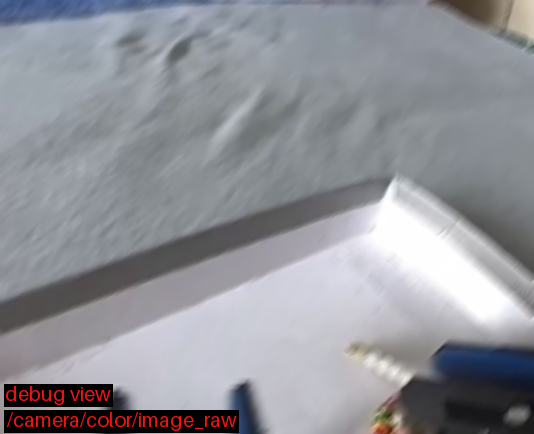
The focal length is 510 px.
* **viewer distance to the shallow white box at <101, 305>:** 18 centimeters
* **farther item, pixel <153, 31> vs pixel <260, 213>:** Pixel <153, 31>
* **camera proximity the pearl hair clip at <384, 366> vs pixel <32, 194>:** The pearl hair clip at <384, 366>
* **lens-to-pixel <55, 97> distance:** 38 centimeters
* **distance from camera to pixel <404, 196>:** 25 centimeters
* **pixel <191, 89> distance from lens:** 41 centimeters
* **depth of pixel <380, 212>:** 26 centimeters
